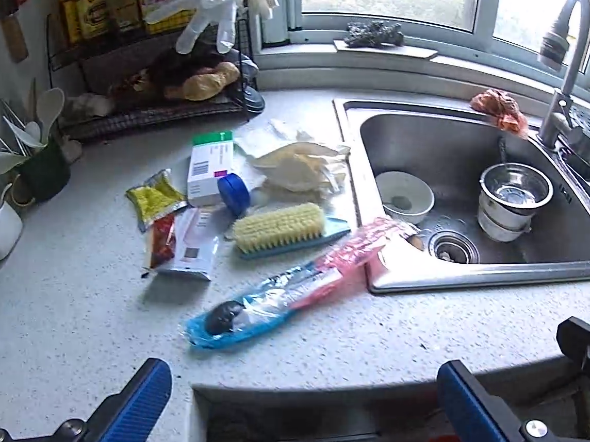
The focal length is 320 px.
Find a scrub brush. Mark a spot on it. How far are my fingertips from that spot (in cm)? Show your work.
Where the fingertips would meet: pixel (300, 349), depth: about 13.1 cm
Scrub brush: pixel (300, 226), depth: about 29.9 cm
Forward = object depth - fingertip depth = 29.9 - 13.1 = 16.8 cm
Right of the fingertips: about 0.0 cm
Down from the fingertips: about -7.3 cm
Straight-line distance = sqrt(forward^2 + right^2 + down^2) = sqrt(16.8^2 + 0.0^2 + (-7.3)^2) = 18.3 cm
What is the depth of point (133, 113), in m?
0.447
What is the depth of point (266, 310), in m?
0.259
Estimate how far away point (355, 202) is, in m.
0.354
